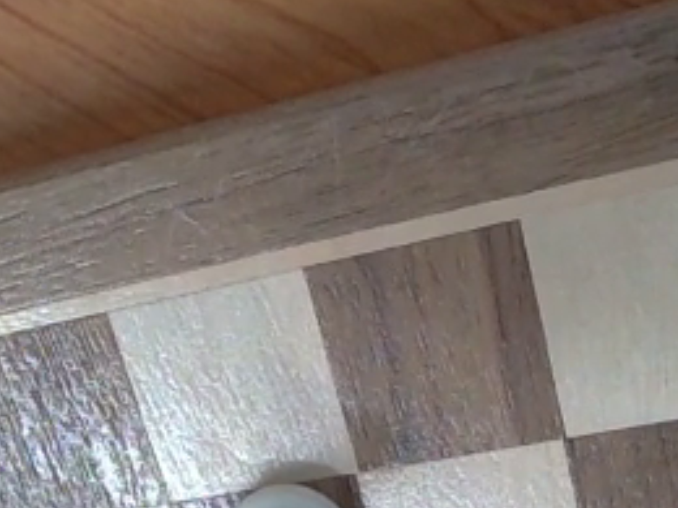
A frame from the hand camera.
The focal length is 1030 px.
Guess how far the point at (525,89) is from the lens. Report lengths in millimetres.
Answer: 129 millimetres
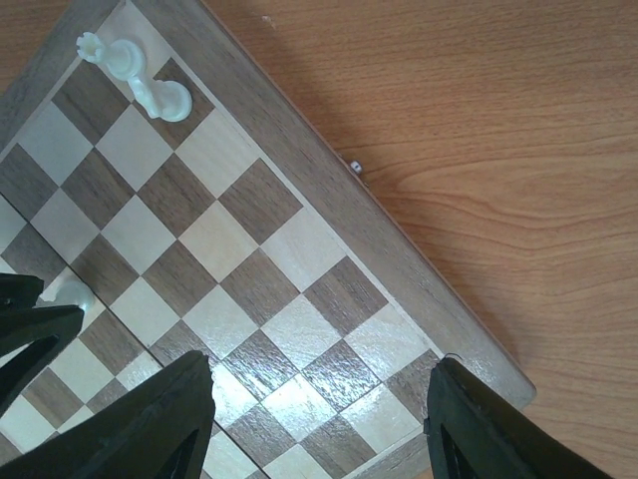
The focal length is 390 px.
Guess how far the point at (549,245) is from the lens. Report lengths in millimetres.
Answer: 196 millimetres
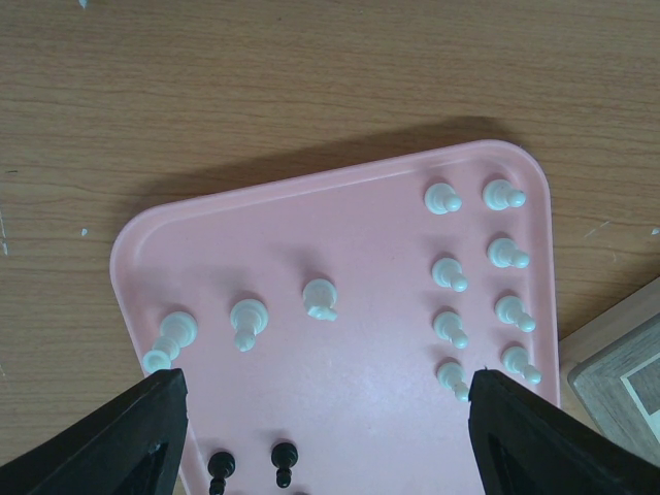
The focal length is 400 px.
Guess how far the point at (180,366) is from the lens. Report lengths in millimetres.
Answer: 221 millimetres
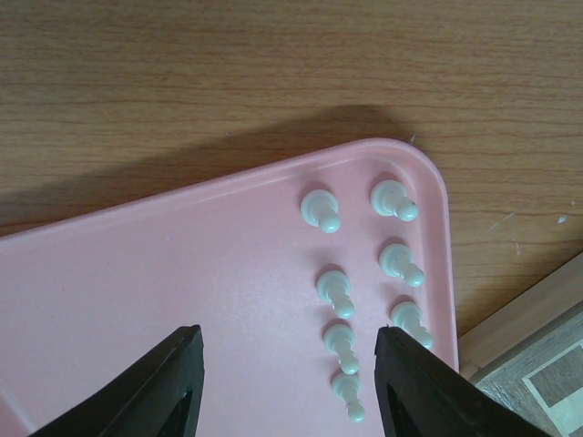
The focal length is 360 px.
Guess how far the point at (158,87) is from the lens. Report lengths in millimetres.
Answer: 131 millimetres
